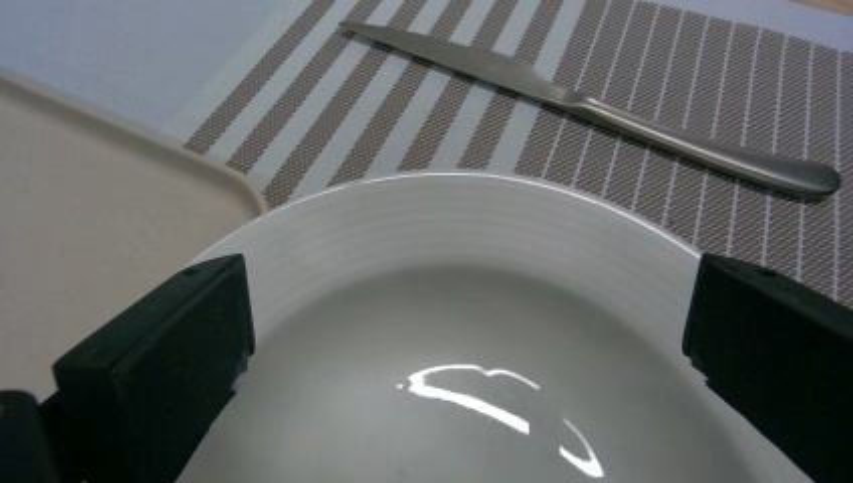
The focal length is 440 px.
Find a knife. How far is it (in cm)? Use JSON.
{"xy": [801, 178], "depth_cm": 17.7}
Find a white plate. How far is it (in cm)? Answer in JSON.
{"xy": [471, 298], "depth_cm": 13.9}
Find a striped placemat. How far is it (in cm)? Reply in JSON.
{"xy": [332, 115], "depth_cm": 19.8}
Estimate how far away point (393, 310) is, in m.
0.138
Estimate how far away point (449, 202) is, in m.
0.139
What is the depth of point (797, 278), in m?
0.163
